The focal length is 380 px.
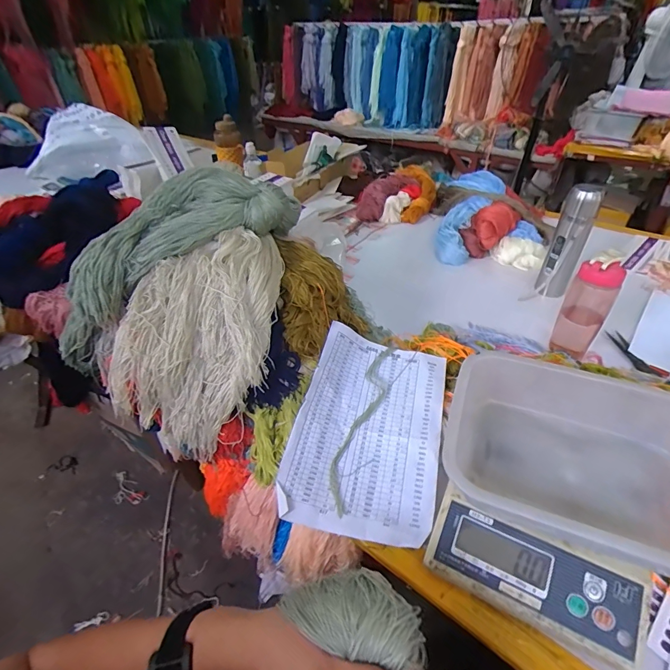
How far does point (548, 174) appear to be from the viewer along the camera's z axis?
2.07 meters

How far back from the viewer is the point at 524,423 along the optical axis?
482 mm

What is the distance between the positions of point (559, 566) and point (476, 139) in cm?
228.5

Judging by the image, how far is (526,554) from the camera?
0.40m

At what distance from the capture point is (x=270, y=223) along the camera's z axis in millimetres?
568

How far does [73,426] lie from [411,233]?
136.6 centimetres

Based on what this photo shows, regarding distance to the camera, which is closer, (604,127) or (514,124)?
(604,127)

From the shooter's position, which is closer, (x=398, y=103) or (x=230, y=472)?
(x=230, y=472)

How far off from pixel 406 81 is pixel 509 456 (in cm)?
264.9

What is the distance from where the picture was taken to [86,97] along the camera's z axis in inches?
87.07

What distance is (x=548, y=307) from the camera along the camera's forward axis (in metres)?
0.86

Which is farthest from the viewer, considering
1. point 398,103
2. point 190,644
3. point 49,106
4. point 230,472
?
point 398,103

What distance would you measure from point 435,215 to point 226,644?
1173mm

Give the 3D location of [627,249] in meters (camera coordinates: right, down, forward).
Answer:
(0.790, -0.230, 1.027)

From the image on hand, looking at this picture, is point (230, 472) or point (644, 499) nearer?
point (644, 499)

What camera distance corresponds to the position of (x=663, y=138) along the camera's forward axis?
173.5 cm

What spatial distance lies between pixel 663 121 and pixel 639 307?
154.1 cm

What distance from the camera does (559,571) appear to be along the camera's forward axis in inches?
15.27

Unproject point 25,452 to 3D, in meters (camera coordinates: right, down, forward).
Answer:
(-1.069, 0.404, 1.313)

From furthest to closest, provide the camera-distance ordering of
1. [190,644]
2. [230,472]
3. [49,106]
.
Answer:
1. [49,106]
2. [230,472]
3. [190,644]

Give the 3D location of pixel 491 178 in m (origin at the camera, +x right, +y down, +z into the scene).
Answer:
(0.485, -0.485, 1.177)

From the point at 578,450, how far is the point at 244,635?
41.0 cm

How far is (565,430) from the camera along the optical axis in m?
0.47
